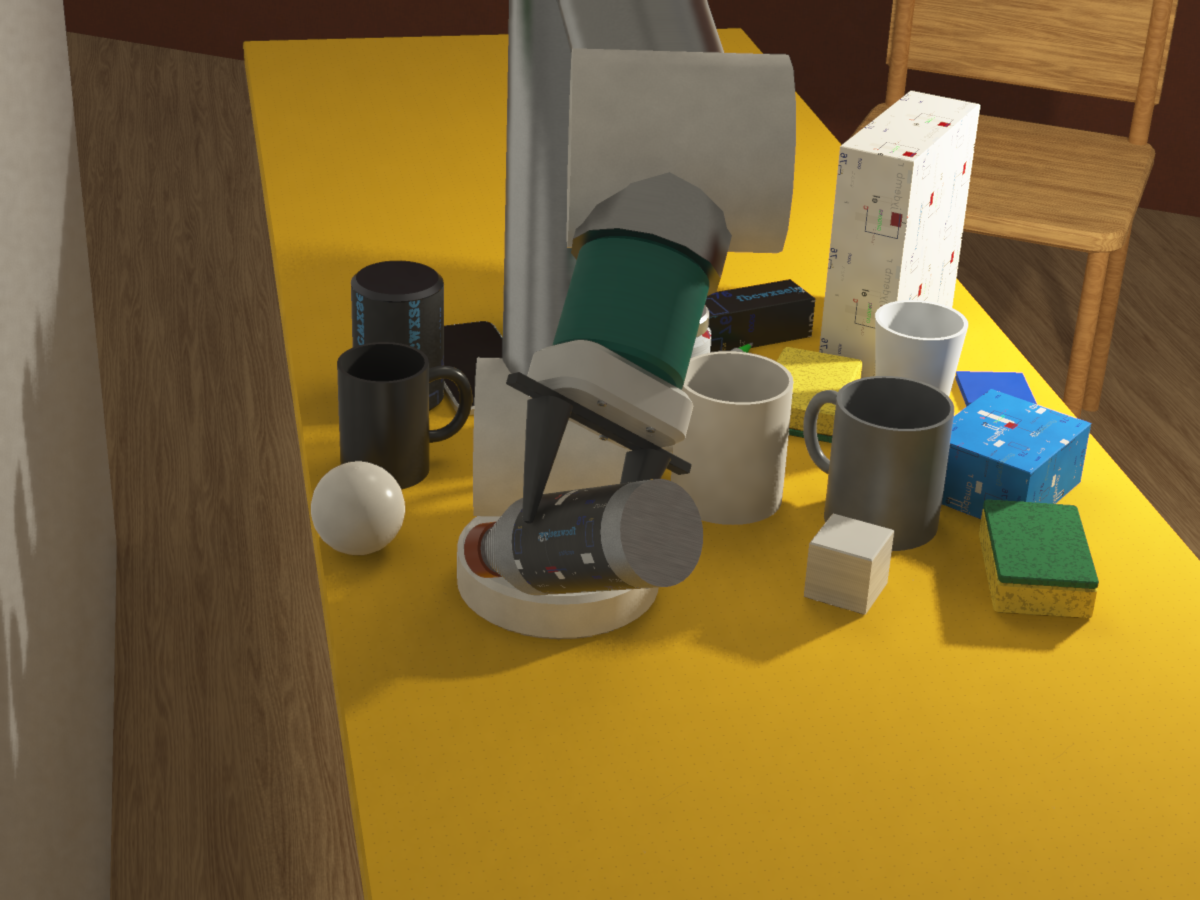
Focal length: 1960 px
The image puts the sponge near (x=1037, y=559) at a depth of 1.38 m.
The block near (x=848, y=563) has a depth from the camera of 1.35 m.
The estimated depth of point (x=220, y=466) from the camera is 2.94 m.
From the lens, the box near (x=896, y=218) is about 1.60 m away.
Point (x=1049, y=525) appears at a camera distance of 1.42 m.
